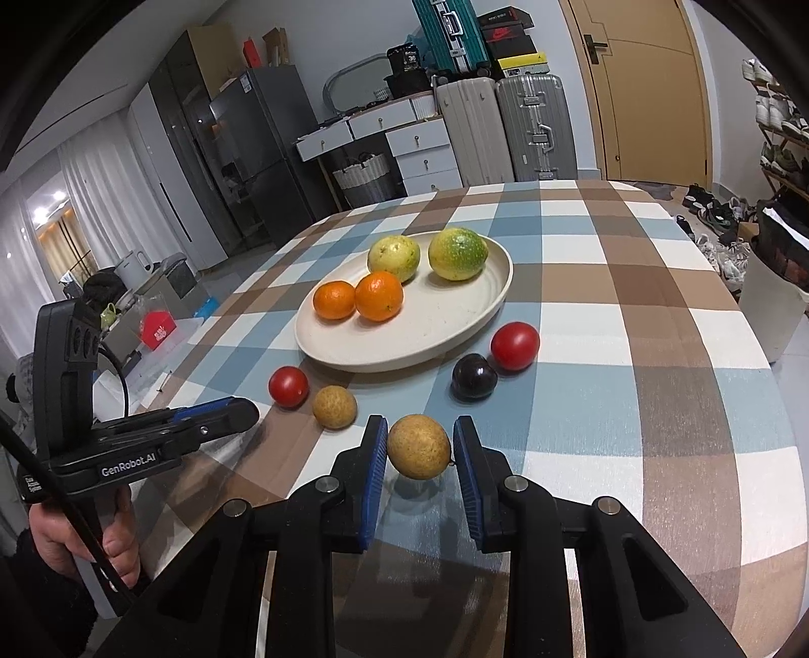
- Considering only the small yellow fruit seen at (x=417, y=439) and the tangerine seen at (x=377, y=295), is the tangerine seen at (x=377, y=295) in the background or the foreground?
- the background
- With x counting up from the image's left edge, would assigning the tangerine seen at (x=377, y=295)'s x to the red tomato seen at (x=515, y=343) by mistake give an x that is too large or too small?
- too small
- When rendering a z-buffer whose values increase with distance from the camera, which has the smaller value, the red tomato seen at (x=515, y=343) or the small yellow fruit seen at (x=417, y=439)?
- the small yellow fruit
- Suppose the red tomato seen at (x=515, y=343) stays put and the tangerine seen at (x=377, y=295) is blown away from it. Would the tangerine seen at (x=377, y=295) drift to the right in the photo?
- no
